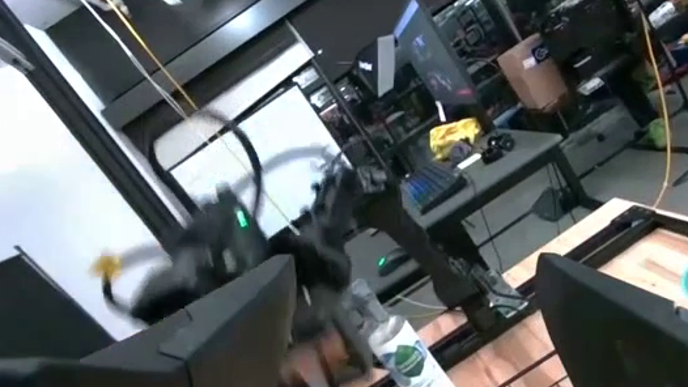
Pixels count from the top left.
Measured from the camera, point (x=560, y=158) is 2.83 meters away.
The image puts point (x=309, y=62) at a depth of 3.81 meters.
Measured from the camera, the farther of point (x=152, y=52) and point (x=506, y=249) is point (x=152, y=52).
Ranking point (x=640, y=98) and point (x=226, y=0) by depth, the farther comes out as point (x=226, y=0).
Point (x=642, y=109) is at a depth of 2.83 meters.
